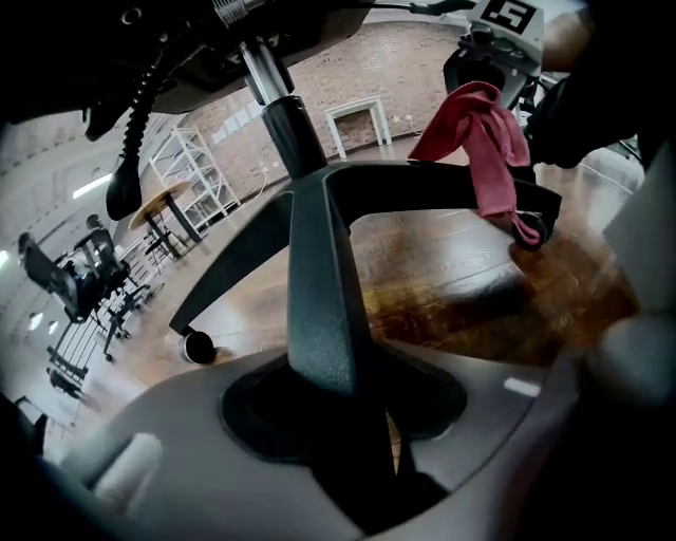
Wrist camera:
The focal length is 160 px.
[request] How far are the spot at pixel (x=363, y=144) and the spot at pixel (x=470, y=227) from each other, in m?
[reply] 3.11
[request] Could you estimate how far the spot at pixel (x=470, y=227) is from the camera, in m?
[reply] 0.26
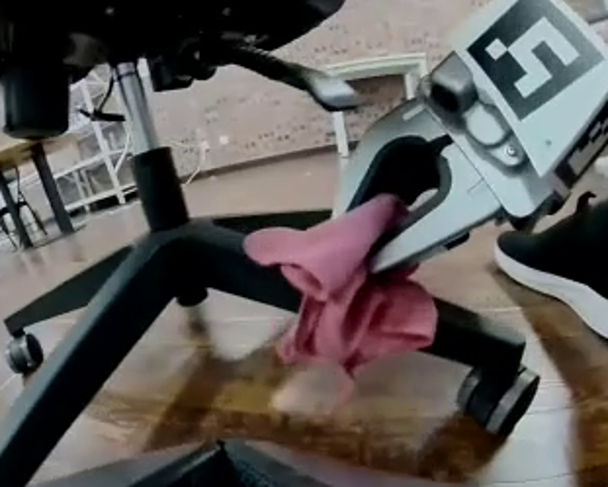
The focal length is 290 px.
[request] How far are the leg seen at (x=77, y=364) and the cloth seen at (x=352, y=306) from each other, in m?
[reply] 0.22
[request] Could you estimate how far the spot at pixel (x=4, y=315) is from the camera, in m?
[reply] 0.56
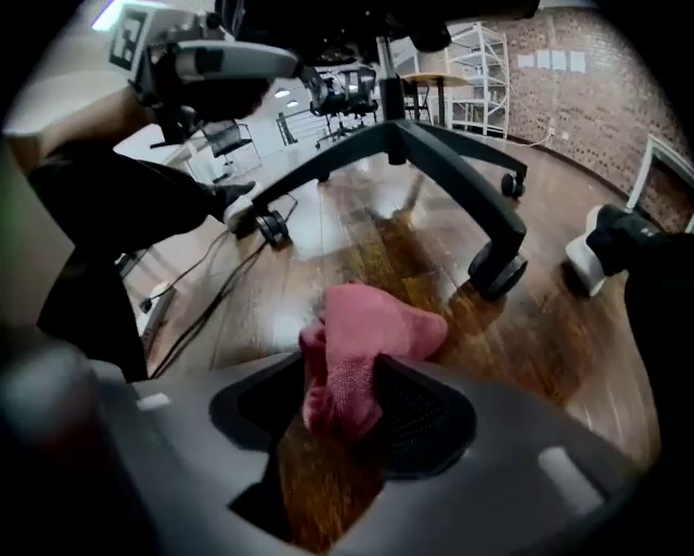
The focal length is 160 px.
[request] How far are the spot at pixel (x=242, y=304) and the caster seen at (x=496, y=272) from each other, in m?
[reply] 0.36
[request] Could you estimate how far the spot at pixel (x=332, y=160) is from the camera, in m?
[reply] 0.27
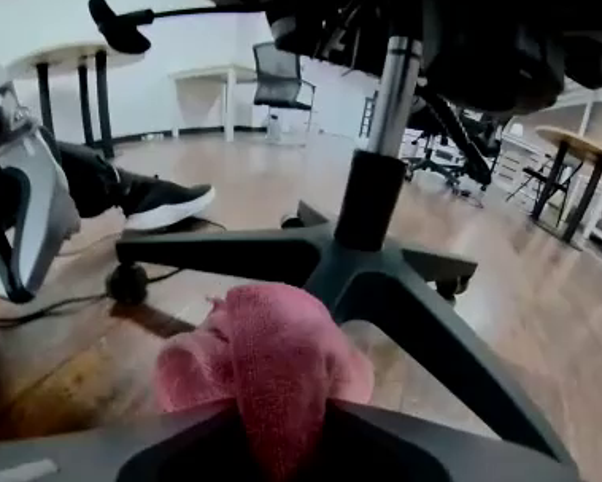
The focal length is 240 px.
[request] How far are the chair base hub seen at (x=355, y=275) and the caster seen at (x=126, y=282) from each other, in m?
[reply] 0.34
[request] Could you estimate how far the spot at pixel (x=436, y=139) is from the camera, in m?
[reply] 1.71
